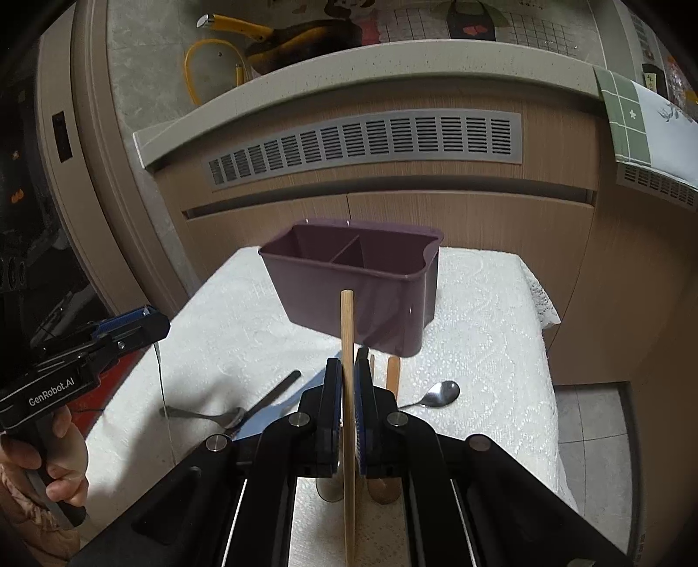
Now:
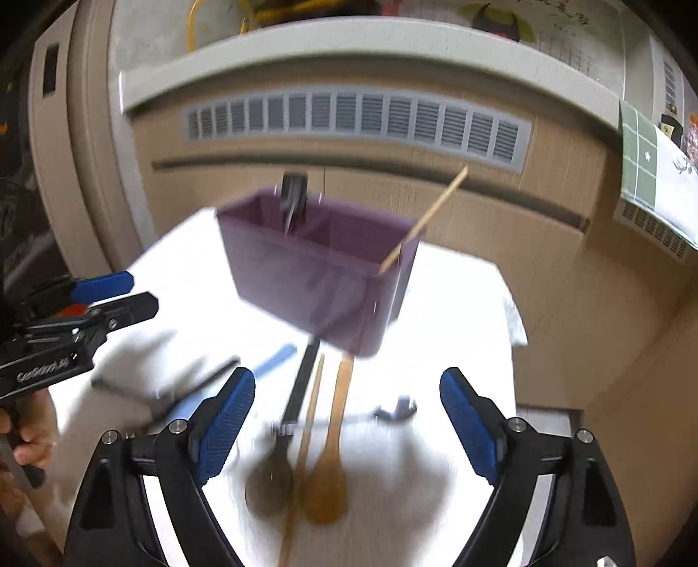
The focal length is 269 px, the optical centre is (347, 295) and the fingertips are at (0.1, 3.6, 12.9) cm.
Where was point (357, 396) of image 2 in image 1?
[406, 388]
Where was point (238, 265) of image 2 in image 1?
[286, 294]
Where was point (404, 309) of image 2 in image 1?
[437, 307]
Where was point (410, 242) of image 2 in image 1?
[430, 247]
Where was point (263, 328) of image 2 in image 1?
[314, 346]
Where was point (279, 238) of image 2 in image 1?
[319, 263]
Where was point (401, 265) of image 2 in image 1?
[427, 267]
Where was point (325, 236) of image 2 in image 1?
[358, 256]
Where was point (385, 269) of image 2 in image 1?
[417, 273]
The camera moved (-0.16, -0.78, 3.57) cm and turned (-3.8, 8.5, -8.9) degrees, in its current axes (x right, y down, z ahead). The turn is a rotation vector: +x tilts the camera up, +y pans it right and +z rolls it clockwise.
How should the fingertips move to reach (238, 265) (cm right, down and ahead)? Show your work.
Match in image 1: (286, 294)
Lens distortion: small
Without the rotation = (286, 294) rotated by (3.8, -8.5, 8.9) degrees = (244, 263)
Parallax in x = 244 − 238 = 6 px, too small to triangulate
Estimated depth ≈ 25.1 cm
Right of the camera ≈ -10.8 cm
Down from the camera ≈ -3.1 cm
Offset = (right, down, depth) − fingertips = (-10.8, -3.1, 25.1) − (0.1, 3.6, 12.9) = (-10.9, -6.7, 12.2) cm
Between the fingers? no
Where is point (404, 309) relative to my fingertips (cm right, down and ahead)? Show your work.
Match in image 1: (437, 307)
Lens distortion: too large to triangulate
Estimated depth ≈ 29.4 cm
Right of the camera = (x − centre x) × depth ÷ focal length = (404 − 347) × 29.4 ÷ 269 = 6.2 cm
Down from the camera = (y − centre y) × depth ÷ focal length = (309 − 295) × 29.4 ÷ 269 = 1.5 cm
Offset = (right, down, depth) − fingertips = (6.2, 1.5, 29.4) − (0.1, 3.6, 12.9) = (6.1, -2.1, 16.5) cm
Between the fingers? no
